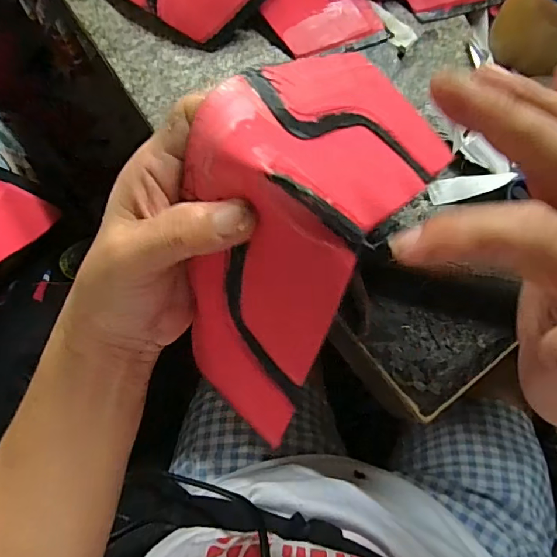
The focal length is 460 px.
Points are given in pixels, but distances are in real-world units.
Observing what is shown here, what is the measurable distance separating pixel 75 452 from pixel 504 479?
439 mm

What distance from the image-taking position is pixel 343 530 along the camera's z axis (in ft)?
1.187

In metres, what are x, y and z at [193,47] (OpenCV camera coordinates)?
(-0.068, -0.184, 0.359)

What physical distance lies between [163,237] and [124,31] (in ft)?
0.890

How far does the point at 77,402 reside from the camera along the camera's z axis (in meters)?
0.232

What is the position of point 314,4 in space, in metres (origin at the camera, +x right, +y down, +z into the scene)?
(0.028, -0.217, 0.358)

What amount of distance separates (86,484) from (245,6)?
13.35 inches

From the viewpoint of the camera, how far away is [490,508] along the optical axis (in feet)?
1.569

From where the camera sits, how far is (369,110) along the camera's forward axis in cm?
21.3

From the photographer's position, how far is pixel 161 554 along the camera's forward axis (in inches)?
13.90

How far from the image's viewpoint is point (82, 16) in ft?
1.178

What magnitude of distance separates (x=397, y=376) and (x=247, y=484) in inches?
6.70

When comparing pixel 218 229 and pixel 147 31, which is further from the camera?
pixel 147 31

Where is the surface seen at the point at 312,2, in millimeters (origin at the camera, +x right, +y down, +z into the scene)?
(26, -219, 358)

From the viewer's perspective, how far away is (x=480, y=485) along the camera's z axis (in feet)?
1.614

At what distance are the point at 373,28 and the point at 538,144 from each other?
0.273m

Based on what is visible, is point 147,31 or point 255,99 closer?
point 255,99

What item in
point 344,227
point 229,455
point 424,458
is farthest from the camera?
point 424,458

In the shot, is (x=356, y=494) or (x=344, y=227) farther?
(x=356, y=494)

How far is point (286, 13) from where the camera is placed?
1.162 feet

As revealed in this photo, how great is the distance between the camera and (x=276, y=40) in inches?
14.21

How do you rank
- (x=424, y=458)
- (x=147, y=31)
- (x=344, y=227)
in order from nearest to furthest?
(x=344, y=227), (x=147, y=31), (x=424, y=458)

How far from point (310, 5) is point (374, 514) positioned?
1.307 ft
